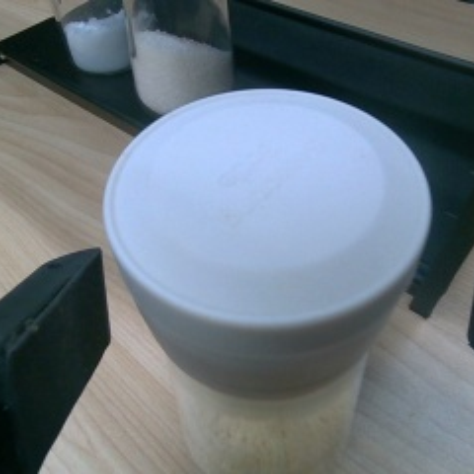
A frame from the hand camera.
[request] Does the white lid fit in 10 cm of space side to side?
[reply] yes
[request] How far does the white lid lie from the point of view of this shot?
[reply] ~6.8 cm
[request] What's the depth of the shaker seen at [180, 44] in this frame?
[reply] ~22.2 cm
[request] Any idea how far the white lid seen at [269, 194] is from the shaker seen at [180, 44]?
[reply] ~18.4 cm
